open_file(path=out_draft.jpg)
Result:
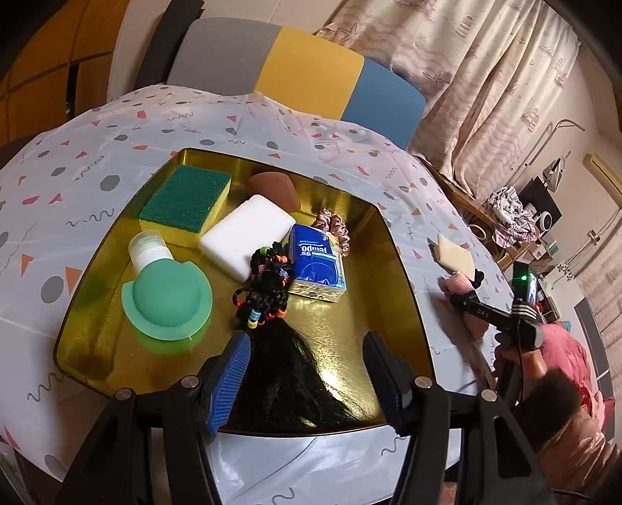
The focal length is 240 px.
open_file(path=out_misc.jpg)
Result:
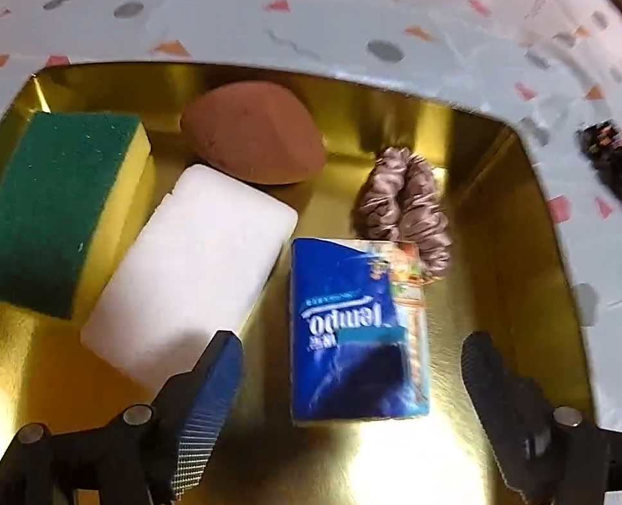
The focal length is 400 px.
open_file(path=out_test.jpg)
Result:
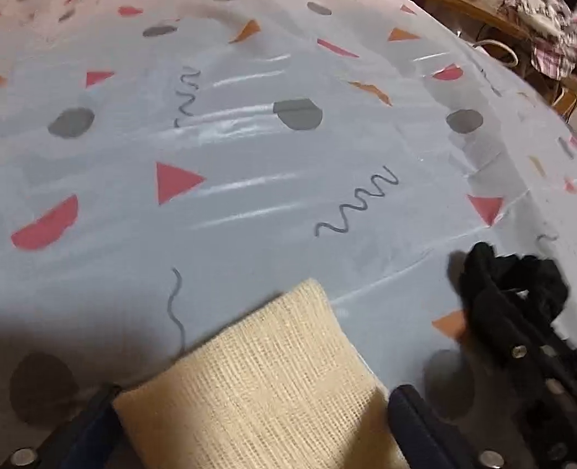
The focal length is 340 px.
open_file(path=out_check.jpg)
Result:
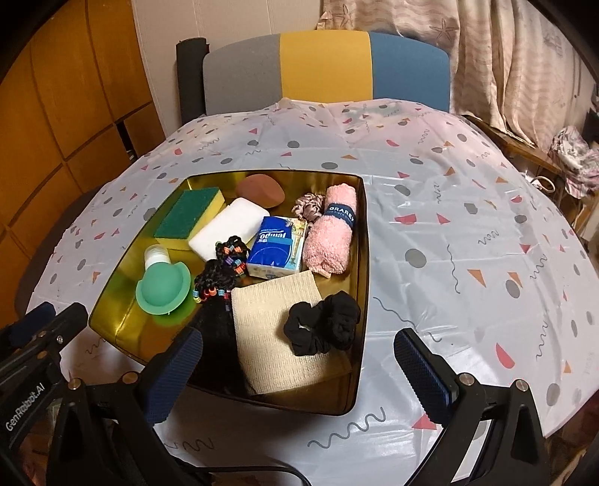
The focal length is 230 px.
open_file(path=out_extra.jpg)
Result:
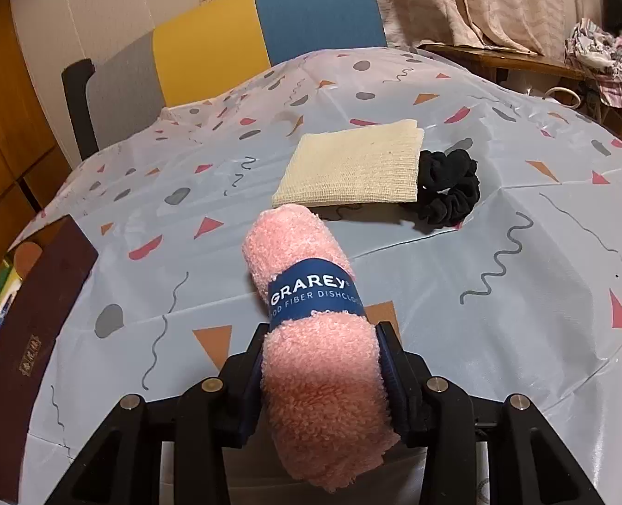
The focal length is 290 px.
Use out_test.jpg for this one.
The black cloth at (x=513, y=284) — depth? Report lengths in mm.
The black cloth at (x=513, y=284) sits about 136 mm away.
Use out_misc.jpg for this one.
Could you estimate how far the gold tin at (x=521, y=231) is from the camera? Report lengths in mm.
Looks like 187 mm.
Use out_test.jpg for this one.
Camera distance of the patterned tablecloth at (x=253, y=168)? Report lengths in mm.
Depth: 170 mm.
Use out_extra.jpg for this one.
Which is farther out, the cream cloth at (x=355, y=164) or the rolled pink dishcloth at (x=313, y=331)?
It's the cream cloth.
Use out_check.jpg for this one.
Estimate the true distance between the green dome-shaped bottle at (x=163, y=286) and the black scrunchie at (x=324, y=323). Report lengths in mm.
Around 178 mm.
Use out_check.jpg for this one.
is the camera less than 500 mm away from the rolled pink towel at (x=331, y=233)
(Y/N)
Y
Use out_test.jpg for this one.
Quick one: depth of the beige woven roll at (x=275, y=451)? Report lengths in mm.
The camera is 91 mm from the beige woven roll at (x=275, y=451).
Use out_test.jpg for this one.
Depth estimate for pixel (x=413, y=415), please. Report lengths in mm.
Maybe 87 mm.
